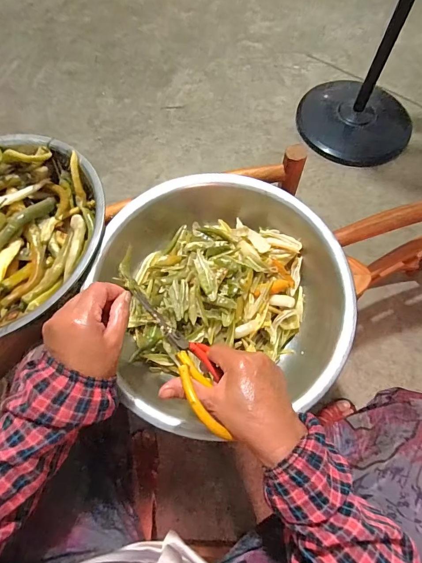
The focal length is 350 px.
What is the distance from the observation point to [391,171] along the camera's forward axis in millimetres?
1165

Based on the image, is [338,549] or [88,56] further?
[88,56]

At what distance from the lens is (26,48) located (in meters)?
1.464

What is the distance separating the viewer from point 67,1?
5.288 feet

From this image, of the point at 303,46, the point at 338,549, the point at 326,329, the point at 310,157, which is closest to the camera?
the point at 338,549

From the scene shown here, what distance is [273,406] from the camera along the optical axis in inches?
12.98

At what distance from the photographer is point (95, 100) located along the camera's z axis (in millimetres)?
1307

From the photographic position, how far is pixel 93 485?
16.35 inches

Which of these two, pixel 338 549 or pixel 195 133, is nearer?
pixel 338 549

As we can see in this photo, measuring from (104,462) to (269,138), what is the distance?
1.124 meters

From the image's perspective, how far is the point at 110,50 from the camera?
1433 mm

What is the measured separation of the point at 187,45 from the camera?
1435 millimetres

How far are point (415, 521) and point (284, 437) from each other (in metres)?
0.168

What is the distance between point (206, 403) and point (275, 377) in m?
0.073

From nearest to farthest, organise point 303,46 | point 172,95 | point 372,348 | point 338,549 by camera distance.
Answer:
point 338,549
point 372,348
point 172,95
point 303,46

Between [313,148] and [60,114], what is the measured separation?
0.923 metres

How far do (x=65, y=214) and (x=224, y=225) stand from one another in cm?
25.5

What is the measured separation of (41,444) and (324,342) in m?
0.353

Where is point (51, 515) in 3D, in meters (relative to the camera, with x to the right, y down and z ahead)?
(-0.178, 0.262, 0.389)

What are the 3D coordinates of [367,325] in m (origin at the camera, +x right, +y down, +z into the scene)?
(0.419, 0.116, 0.928)

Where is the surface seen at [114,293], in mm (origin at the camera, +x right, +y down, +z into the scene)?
(-102, 13, 369)

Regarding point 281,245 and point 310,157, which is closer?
point 281,245

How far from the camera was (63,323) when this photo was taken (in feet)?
1.058
